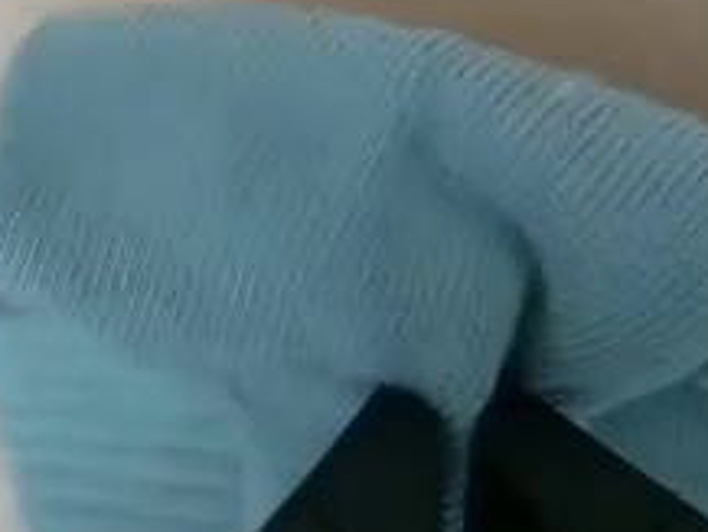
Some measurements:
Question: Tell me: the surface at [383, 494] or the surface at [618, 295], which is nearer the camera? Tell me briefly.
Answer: The closer one is the surface at [383, 494].

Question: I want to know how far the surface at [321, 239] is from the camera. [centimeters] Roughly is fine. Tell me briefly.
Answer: 10 centimetres or so.

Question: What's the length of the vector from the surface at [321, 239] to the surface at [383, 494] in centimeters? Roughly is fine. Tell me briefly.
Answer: Around 3 centimetres, point to point.

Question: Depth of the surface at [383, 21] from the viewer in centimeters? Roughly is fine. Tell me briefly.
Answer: Somewhere near 11 centimetres.

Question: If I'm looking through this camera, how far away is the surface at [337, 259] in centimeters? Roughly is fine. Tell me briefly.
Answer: It's 10 centimetres away.

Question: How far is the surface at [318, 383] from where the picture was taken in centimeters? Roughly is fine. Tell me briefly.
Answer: The camera is 11 centimetres from the surface at [318, 383].

